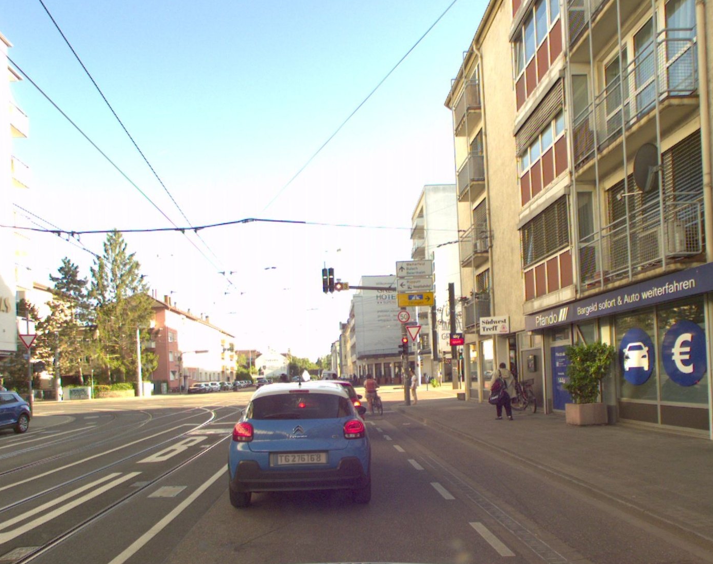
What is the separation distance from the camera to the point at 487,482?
21.9 feet

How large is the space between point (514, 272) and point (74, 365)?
54018 mm

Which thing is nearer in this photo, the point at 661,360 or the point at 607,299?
the point at 661,360

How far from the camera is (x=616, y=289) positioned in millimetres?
10518

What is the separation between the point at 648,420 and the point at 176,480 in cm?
922

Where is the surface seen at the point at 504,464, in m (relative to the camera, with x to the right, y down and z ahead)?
(2.40, 2.94, 7.82)

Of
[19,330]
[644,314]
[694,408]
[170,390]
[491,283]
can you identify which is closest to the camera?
[694,408]

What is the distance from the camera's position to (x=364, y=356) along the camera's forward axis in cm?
7338

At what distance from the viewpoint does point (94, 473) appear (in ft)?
26.9

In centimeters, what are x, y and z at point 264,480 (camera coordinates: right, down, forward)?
(-104, 218, 526)

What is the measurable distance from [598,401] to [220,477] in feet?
28.4

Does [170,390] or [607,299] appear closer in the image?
[607,299]

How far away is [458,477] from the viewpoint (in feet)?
23.4

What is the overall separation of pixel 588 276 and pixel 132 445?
11.4 meters

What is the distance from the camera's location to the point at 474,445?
9969 millimetres

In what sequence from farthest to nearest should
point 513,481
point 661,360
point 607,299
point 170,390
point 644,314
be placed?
point 170,390 → point 644,314 → point 607,299 → point 661,360 → point 513,481

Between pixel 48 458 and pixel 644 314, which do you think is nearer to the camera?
pixel 48 458

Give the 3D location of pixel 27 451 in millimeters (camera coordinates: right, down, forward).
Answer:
(-7784, 3909, 11109)

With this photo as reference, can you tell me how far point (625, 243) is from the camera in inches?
400

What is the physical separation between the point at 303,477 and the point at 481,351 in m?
16.8

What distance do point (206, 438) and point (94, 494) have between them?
606 centimetres

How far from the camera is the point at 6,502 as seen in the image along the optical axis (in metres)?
6.11

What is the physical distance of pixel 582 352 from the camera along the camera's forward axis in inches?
450
